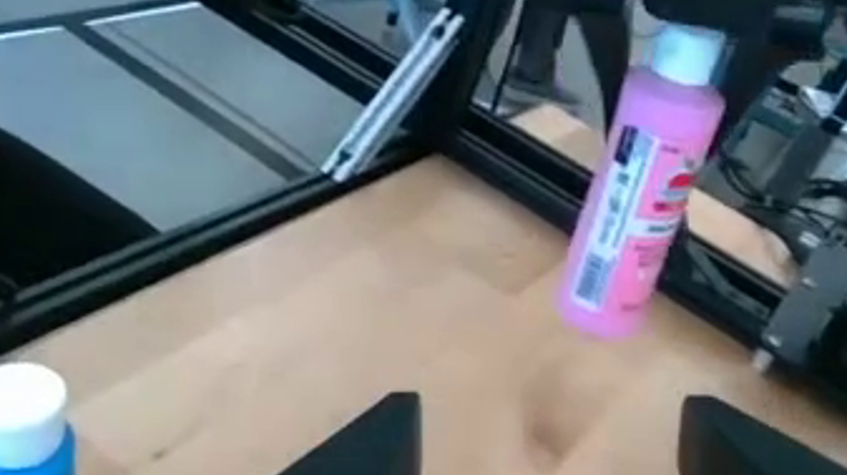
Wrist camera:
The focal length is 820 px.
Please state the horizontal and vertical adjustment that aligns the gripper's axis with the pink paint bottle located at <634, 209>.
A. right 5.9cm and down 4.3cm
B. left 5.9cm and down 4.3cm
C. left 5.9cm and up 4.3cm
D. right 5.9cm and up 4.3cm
A.
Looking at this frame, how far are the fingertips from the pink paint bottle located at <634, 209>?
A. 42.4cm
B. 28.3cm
B.
